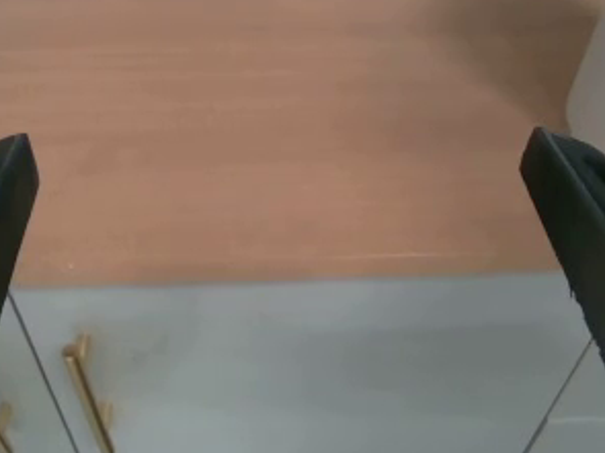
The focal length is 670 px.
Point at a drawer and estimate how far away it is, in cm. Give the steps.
Pixel: (325, 400)
Opposite edges: (61, 410), (553, 395)
Span in pixels = sqrt((553 - 61)**2 + (410 - 395)**2) = 492 px
True span ~ 40.1 cm
Depth = focal length * true span / span in pixels = 670 * 40.1 / 492 = 54.6 cm
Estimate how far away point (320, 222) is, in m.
0.409
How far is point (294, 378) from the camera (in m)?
0.505
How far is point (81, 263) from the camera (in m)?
0.387
